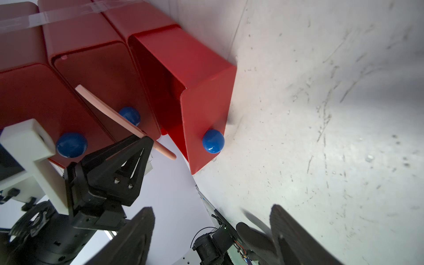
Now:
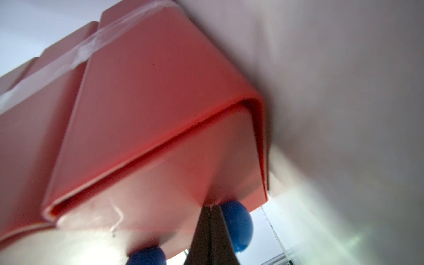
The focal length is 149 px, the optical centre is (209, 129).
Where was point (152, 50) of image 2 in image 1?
out of view
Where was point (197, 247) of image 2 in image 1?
on the gripper
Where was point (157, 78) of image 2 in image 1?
out of view
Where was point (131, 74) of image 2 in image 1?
out of view
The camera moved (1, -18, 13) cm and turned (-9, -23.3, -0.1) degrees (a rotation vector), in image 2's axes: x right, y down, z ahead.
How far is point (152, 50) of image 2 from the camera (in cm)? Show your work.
Match in image 1: out of view, so can't triangulate
Depth by eye ~ 7.4 cm
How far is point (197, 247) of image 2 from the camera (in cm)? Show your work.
Match in image 1: it moves with the camera, so can't triangulate
Depth by eye ~ 6.3 cm
